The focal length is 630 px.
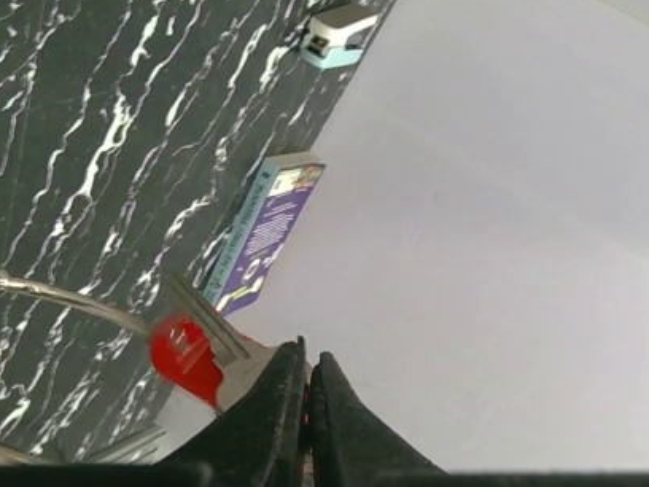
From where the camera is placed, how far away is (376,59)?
781 millimetres

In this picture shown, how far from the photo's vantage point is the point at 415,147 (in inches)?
30.35

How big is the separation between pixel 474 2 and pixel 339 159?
248 millimetres

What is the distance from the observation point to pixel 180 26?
1.198 ft

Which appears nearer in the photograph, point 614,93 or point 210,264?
point 210,264

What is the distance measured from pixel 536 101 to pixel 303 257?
13.26 inches

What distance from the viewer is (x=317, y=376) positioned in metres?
0.117

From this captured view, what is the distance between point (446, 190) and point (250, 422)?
696mm

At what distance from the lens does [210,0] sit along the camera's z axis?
1.249ft

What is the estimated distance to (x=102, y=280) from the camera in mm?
445

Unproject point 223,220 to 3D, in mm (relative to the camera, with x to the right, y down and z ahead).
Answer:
(-98, -22, 606)

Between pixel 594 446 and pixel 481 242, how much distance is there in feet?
0.901

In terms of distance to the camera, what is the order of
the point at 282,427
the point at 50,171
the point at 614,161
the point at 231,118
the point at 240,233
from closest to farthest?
the point at 282,427 → the point at 50,171 → the point at 231,118 → the point at 240,233 → the point at 614,161

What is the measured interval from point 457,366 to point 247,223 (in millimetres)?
316

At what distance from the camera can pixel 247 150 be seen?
567 millimetres

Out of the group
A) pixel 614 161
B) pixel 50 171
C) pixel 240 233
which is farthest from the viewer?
pixel 614 161

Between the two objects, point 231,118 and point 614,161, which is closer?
point 231,118

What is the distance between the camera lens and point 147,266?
0.499m

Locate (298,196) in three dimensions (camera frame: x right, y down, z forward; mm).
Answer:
(-30, -53, 723)

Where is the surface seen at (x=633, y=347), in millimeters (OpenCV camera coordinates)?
(361, 122, 726)

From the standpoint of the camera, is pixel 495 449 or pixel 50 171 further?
pixel 495 449

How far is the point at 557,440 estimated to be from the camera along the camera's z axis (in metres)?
0.734

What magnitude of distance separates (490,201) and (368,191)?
147 millimetres
